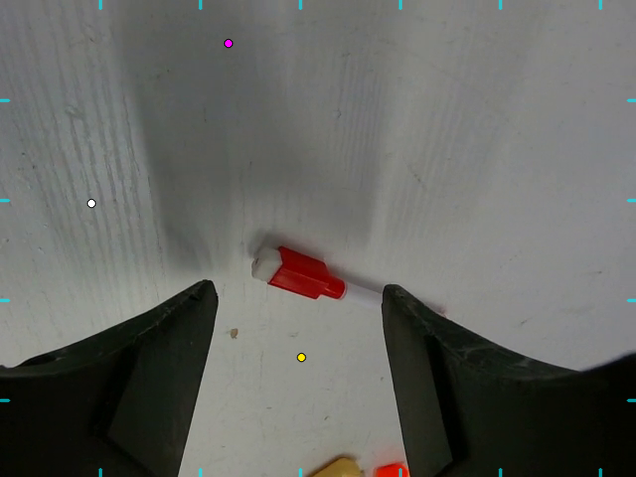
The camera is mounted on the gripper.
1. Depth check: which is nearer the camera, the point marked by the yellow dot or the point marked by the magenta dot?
the point marked by the magenta dot
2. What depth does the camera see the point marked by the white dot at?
13.2 cm
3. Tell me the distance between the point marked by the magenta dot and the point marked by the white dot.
7.0 cm
